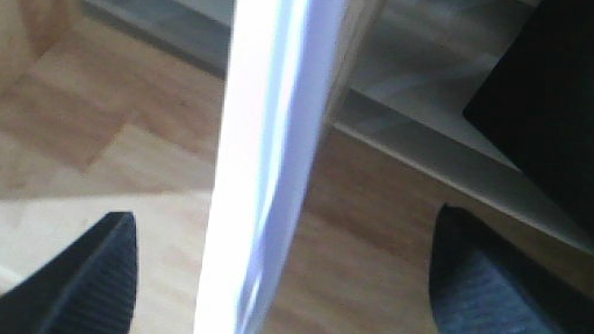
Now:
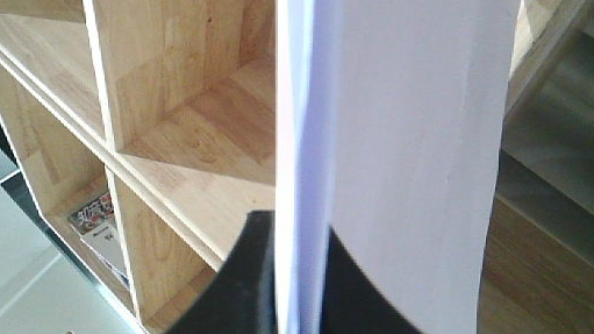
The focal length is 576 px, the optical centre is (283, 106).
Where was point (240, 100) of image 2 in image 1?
[45, 99]
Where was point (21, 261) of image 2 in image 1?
out of view
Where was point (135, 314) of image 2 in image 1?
out of view
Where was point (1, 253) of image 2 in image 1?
out of view
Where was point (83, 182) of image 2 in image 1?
out of view
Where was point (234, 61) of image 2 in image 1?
[26, 52]
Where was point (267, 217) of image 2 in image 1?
on the gripper
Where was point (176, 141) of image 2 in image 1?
out of view
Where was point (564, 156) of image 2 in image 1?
[415, 84]
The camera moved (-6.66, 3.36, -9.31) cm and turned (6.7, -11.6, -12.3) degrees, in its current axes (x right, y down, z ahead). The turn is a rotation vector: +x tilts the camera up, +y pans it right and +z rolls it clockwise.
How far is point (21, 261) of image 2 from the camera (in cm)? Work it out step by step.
In image 1: out of view, so can't triangulate
Estimated depth ≈ 227.7 cm
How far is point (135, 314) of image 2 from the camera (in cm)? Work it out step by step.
In image 1: out of view, so can't triangulate
Estimated depth ≈ 103.2 cm
